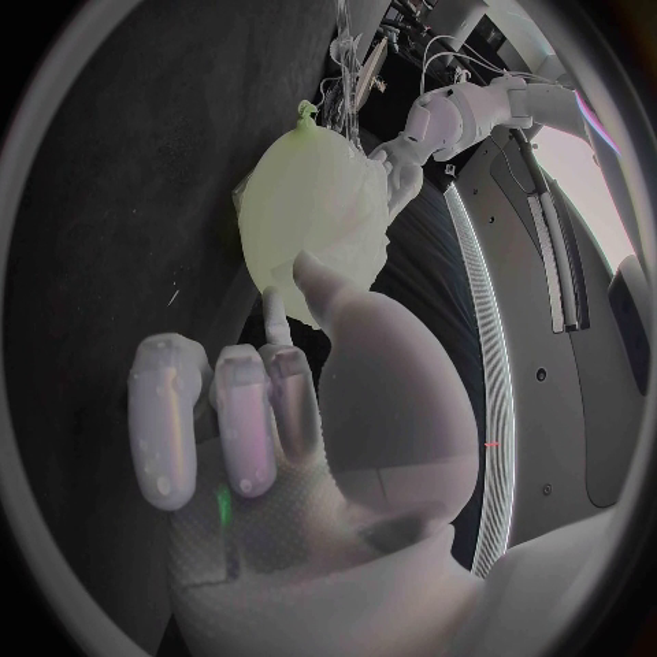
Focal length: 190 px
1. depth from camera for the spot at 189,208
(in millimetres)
99
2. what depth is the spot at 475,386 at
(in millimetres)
1068
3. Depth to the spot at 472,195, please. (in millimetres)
1453
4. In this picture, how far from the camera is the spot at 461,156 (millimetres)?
1509
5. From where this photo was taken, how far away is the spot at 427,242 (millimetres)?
1356
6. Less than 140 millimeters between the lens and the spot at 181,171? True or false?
true
